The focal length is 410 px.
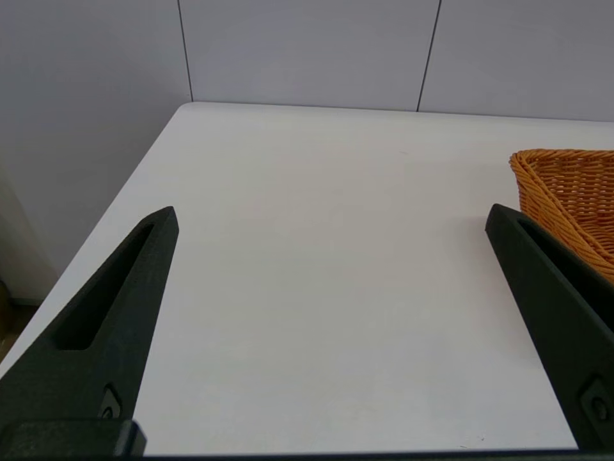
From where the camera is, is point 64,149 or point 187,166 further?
point 64,149

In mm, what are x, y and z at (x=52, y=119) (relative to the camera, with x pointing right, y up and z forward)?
(-477, 208, 772)

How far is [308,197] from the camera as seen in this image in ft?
1.681

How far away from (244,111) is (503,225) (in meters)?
0.641

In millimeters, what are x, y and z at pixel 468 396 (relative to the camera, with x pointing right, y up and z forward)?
(125, -129, 317)

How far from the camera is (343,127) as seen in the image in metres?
0.670

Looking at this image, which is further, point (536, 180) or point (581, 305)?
point (536, 180)

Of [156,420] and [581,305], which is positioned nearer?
[581,305]

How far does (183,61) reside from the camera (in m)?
0.695

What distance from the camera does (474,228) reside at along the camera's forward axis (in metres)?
0.482

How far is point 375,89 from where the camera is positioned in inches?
28.03

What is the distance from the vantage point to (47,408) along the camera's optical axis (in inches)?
2.46

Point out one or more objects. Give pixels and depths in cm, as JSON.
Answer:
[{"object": "basket", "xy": [609, 218], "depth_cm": 47.5}]

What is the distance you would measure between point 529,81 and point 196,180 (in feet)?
1.893

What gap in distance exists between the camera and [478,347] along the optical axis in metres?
0.351

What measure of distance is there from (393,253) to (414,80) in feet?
1.283

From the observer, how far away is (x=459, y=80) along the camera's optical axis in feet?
2.297

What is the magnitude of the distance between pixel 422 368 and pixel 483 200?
0.909 ft
